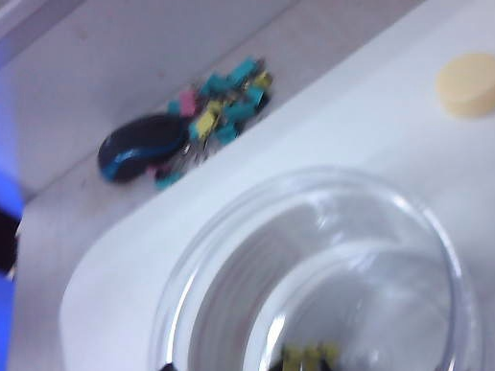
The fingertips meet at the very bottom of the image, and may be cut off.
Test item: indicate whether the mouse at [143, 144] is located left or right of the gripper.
Left.
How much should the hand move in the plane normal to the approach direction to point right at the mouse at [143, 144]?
Left: 0.139 m and down: 0.092 m.
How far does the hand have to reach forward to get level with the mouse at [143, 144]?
About 0.315 m.
